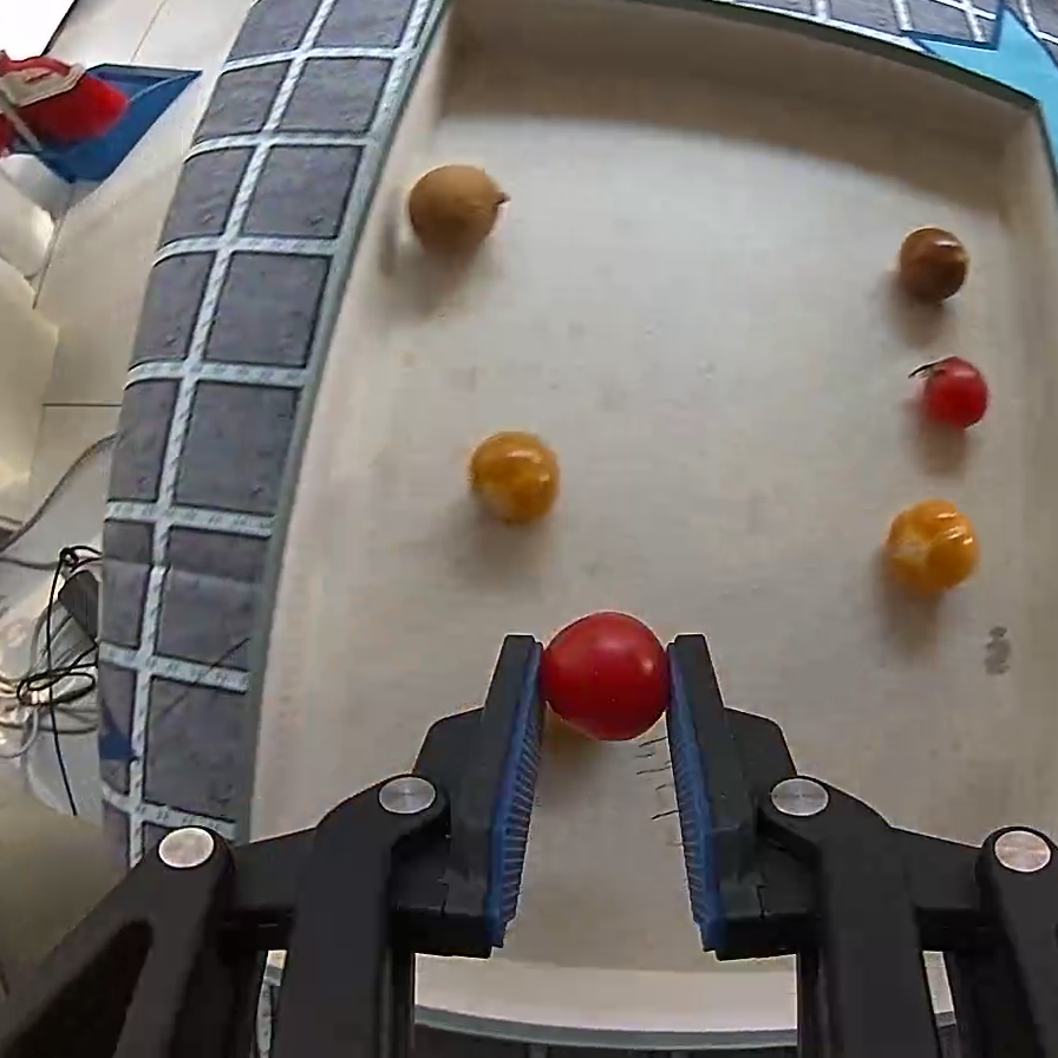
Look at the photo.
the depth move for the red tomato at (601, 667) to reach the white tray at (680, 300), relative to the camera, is farther
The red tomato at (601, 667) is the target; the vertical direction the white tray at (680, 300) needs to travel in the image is down.
